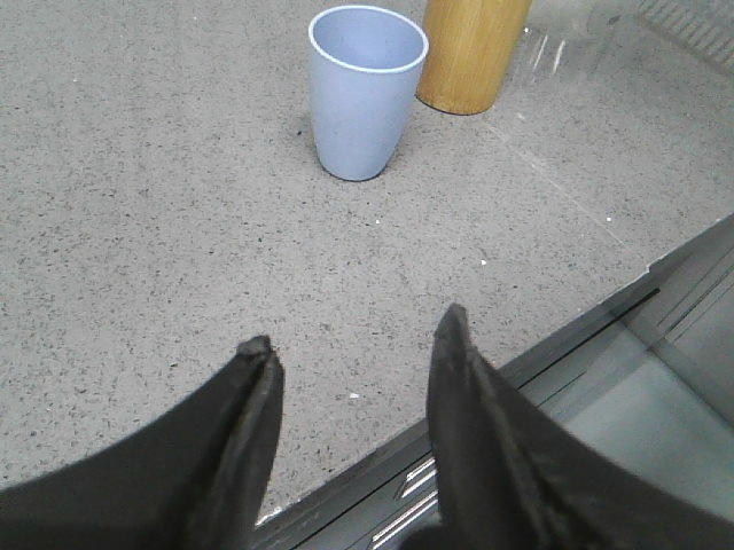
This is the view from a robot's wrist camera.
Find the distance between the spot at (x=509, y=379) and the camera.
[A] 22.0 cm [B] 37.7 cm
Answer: B
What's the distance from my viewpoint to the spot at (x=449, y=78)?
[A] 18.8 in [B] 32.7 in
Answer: A
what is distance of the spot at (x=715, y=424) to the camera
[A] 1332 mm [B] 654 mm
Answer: A
